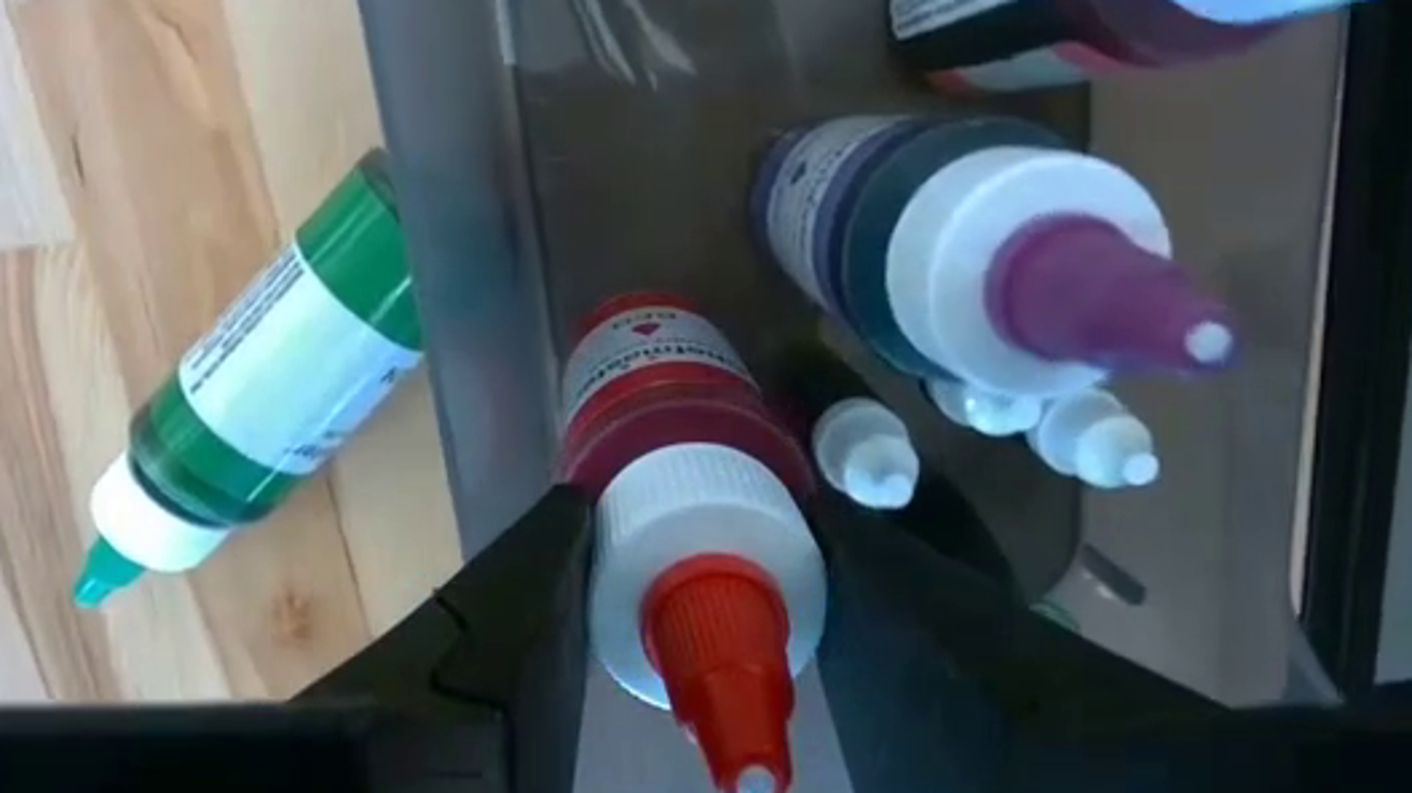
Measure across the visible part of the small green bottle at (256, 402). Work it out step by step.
Actual span: about 3.4 cm
Edge pixels: (193, 346), (323, 462)
Span in pixels = sqrt((323 - 193)^2 + (462 - 346)^2) = 174 px
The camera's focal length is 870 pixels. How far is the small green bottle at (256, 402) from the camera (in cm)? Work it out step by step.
Distance = focal length * actual span / span in pixels = 870 * 3.4 / 174 = 17.0 cm
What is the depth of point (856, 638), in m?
0.086
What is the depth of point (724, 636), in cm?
8.3
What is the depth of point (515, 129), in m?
0.178
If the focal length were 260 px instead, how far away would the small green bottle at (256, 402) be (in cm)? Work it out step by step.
Distance = focal length * actual span / span in pixels = 260 * 3.4 / 174 = 5.1 cm
